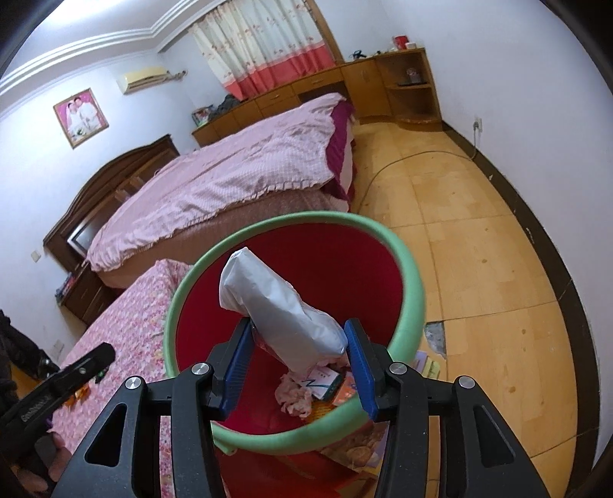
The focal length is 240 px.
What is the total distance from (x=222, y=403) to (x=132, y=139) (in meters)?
3.153

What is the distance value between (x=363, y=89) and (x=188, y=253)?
2473 mm

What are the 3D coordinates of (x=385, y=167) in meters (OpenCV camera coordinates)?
(0.586, -0.656, 1.474)

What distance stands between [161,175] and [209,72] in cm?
195.4

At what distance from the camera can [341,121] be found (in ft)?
4.537

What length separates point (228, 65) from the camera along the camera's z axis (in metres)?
2.249

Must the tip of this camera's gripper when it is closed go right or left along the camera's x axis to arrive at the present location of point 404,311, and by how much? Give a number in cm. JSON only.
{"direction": "right", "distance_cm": 6.1}

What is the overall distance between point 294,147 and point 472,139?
1257 mm

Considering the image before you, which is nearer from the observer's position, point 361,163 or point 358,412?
point 358,412

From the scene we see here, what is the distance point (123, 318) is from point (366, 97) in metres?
2.820

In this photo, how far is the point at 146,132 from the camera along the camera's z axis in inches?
85.91

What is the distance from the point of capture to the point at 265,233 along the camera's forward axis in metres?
0.284

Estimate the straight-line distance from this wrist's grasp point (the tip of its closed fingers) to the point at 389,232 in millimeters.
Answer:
115

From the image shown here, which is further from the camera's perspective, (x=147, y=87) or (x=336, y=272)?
(x=147, y=87)

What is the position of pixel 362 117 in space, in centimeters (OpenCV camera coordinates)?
(72.0, -170.0, 233.8)

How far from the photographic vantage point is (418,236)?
0.940m

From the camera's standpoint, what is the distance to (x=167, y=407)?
0.060 meters

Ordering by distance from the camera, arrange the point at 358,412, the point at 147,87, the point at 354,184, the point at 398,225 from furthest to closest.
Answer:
the point at 147,87
the point at 354,184
the point at 398,225
the point at 358,412

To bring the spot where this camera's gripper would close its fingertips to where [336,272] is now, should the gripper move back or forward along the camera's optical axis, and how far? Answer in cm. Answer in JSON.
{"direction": "forward", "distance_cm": 16.5}

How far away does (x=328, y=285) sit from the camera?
0.317m

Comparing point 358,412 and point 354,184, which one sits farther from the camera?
point 354,184

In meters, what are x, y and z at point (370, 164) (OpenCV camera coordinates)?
(0.509, -0.725, 1.591)

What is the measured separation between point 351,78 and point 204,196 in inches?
92.09

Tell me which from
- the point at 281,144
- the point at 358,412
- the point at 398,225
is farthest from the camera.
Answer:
the point at 398,225

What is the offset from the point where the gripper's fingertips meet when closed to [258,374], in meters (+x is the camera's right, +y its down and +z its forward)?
(-0.068, 0.140, 0.209)

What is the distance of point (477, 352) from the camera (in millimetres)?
520

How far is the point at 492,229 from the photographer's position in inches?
30.71
